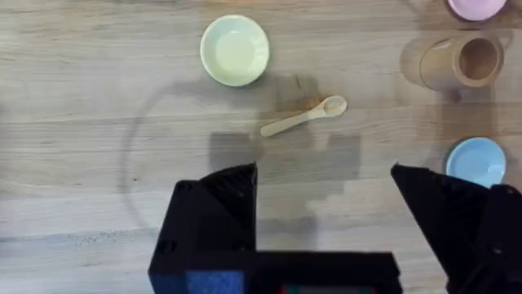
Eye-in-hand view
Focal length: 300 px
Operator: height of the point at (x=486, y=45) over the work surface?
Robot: 2.0 in
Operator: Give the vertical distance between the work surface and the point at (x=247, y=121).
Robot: 0.0 in
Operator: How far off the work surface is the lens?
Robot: 14.5 in
